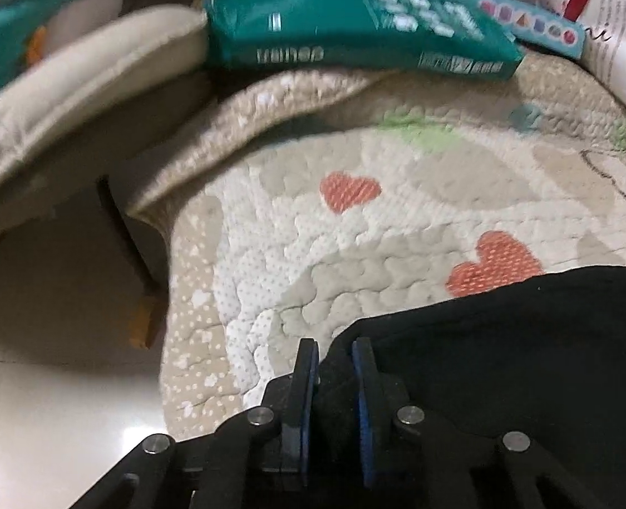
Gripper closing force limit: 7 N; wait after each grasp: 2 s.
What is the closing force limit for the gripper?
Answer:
7 N
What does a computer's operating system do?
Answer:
It manages the computer's hardware and lets other programs run on it.
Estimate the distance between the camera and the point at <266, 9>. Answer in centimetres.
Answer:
26.8
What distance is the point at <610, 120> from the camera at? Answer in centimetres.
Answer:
36.2
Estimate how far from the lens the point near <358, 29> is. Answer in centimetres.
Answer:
26.2
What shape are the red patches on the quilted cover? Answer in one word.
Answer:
Hearts
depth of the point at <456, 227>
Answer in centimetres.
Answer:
23.5
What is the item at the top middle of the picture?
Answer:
A green plastic package
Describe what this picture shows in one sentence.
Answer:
A black gripper is closing on some black fabric lying on a quilted, patterned cover, with a green package and other items near the top.
